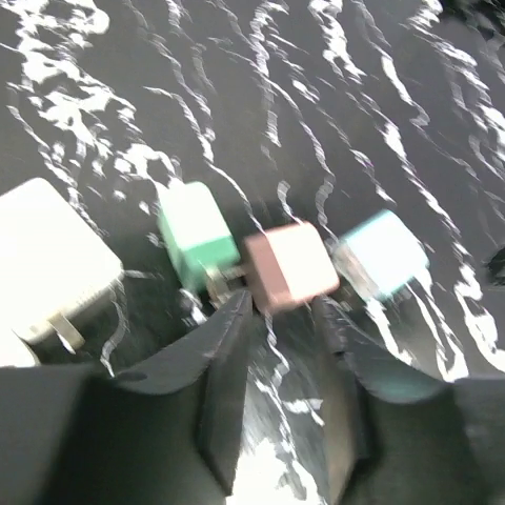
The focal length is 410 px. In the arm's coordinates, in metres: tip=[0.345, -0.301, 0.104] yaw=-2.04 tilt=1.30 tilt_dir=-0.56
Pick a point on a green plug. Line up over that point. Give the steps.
Green plug: pixel (194, 226)
Spot straight below the gripper: (233, 353)
Error right in the image ~ -0.032 m
Error up in the image ~ 0.053 m
Image right, in the arm's axes = (cos(yaw), sin(yaw)) = (cos(-2.04), sin(-2.04)) = (-0.452, -0.892)
Image up, in the arm's axes = (-sin(yaw), cos(yaw)) = (0.892, -0.452)
Move = error right * image right + error up * image up = -0.032 * (-0.452, -0.892) + 0.053 * (0.892, -0.452) = (0.062, 0.005) m
Target = tip + move = (0.345, -0.301) + (0.062, 0.005) = (0.407, -0.296) m
Length of the move = sqrt(0.062**2 + 0.005**2) = 0.062 m
Lined up to begin with (within 0.02 m)? 0.062 >= 0.02, so no
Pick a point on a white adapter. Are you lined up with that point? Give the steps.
White adapter: pixel (25, 247)
Spot straight below the gripper: (233, 353)
Error right in the image ~ -0.104 m
Error up in the image ~ 0.036 m
Image right, in the arm's axes = (cos(yaw), sin(yaw)) = (cos(-2.04), sin(-2.04)) = (-0.452, -0.892)
Image up, in the arm's axes = (-sin(yaw), cos(yaw)) = (0.892, -0.452)
Move = error right * image right + error up * image up = -0.104 * (-0.452, -0.892) + 0.036 * (0.892, -0.452) = (0.079, 0.076) m
Target = tip + move = (0.345, -0.301) + (0.079, 0.076) = (0.424, -0.225) m
Length of the move = sqrt(0.079**2 + 0.076**2) = 0.110 m
Lined up (within 0.02 m)? 0.110 >= 0.02, so no
